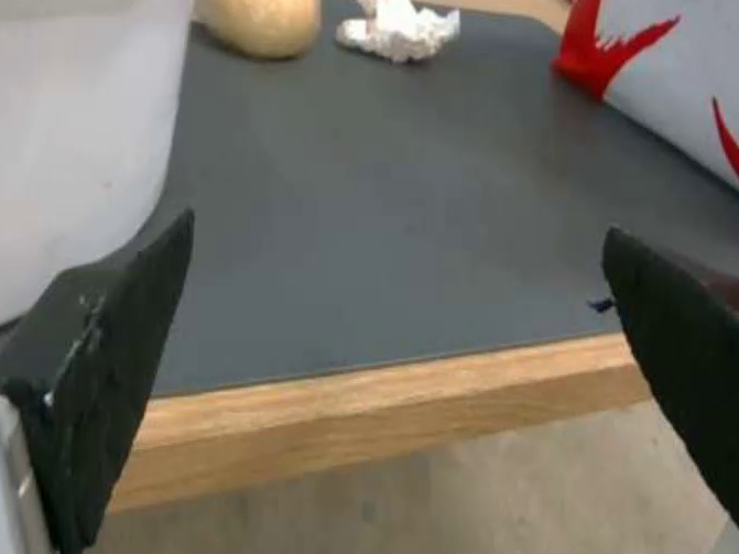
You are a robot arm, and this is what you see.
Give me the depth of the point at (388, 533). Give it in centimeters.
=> ~101.4 cm
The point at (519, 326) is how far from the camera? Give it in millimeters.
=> ~226 mm
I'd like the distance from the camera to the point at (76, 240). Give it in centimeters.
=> ~17.1 cm
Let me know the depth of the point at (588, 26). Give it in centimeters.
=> ~44.7 cm
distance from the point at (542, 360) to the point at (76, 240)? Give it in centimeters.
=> ~17.3 cm
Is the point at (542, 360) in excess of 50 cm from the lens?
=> No
